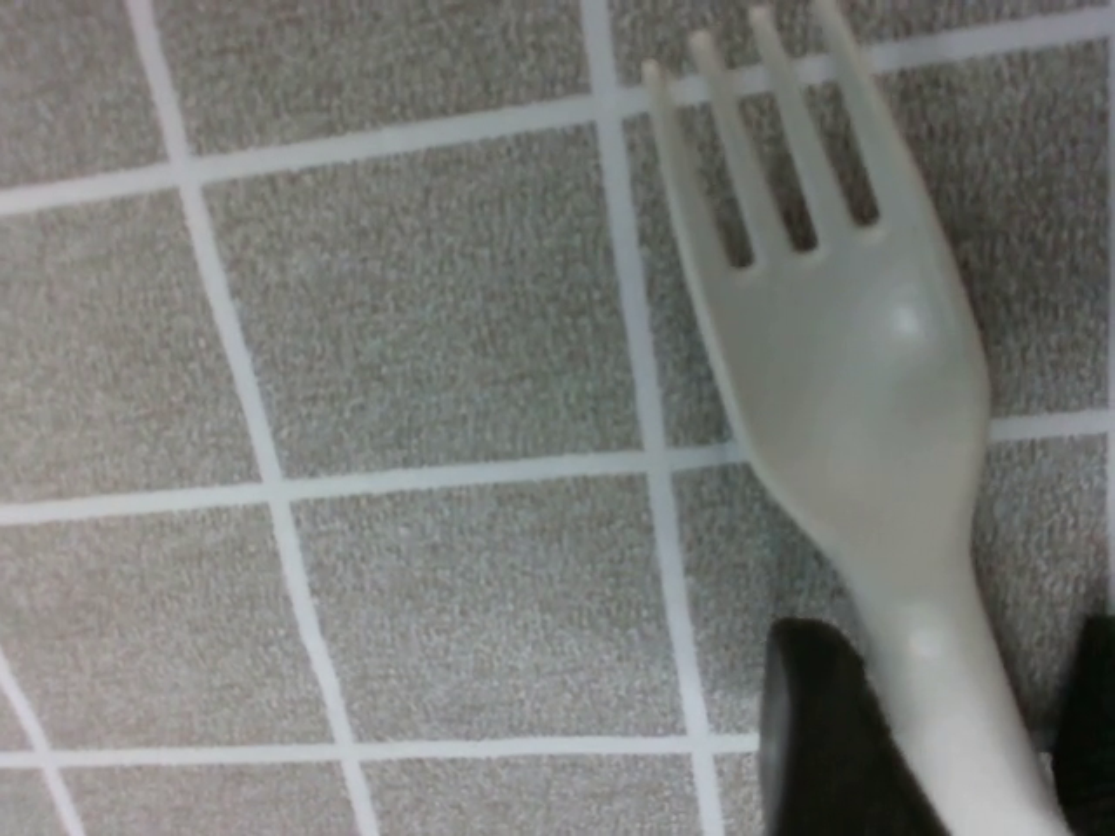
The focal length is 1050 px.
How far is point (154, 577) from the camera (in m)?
0.15
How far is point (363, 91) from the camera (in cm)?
11.8
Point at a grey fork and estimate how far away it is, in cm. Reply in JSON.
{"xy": [854, 349], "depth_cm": 10.8}
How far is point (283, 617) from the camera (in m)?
0.14
